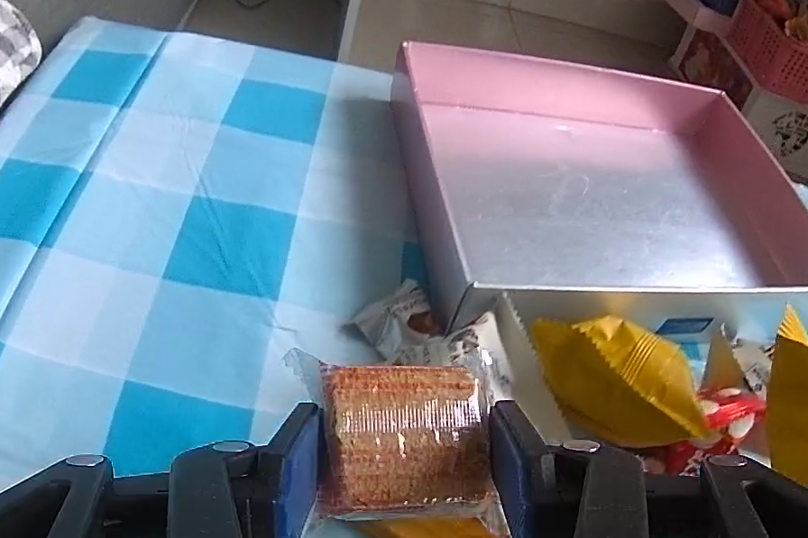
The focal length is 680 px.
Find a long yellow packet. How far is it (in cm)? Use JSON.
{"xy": [628, 382], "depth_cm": 21.7}
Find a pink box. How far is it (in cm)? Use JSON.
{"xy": [578, 191], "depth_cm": 40.4}
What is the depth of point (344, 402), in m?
0.140
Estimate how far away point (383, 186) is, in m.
0.368
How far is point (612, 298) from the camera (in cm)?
29.0
